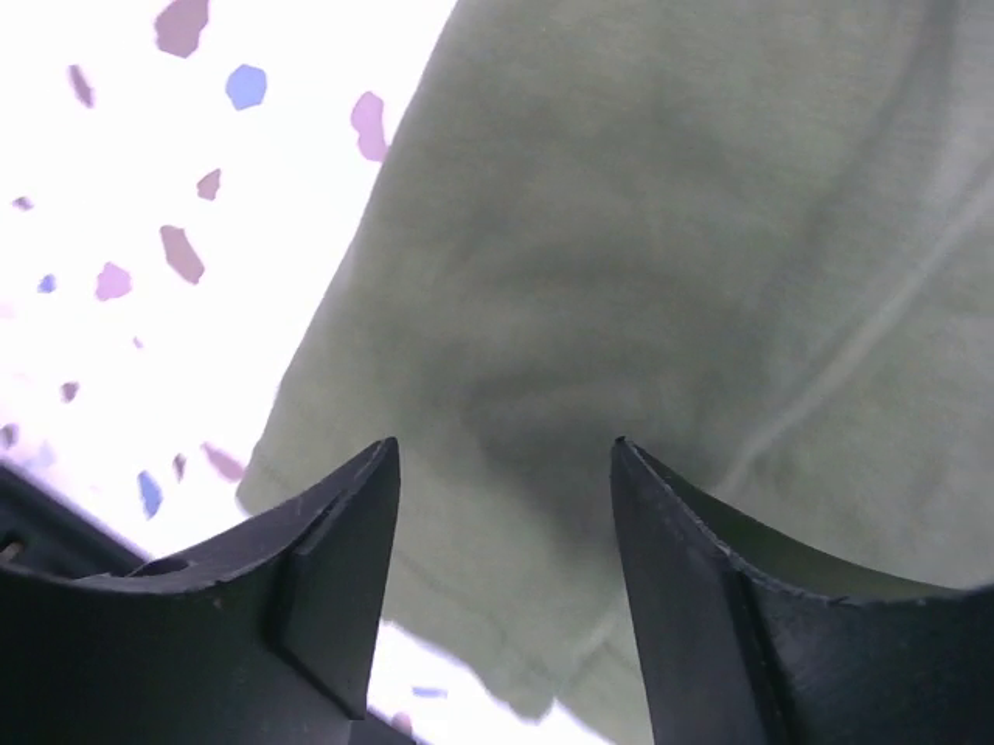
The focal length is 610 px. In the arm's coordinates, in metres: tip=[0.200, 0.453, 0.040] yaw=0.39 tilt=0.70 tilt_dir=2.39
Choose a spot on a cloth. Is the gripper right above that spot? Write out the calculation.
Cloth: pixel (685, 225)
Going straight down, the gripper lands at: (534, 424)
Gap right in the picture ≈ 0.038 m
Gap up in the picture ≈ 0.055 m
Picture right, in the arm's axes = (cos(yaw), sin(yaw)) = (cos(0.39), sin(0.39)) = (0.925, 0.380)
Picture up, in the arm's axes = (-sin(yaw), cos(yaw)) = (-0.380, 0.925)
Move = gap right × picture right + gap up × picture up = 0.038 × (0.925, 0.380) + 0.055 × (-0.380, 0.925) = (0.014, 0.065) m
Goal = tip + move = (0.200, 0.453) + (0.014, 0.065) = (0.214, 0.518) m
Length of the move = √(0.014² + 0.065²) = 0.066 m
Lined up (within 0.02 m)? 0.066 ≥ 0.02, so no
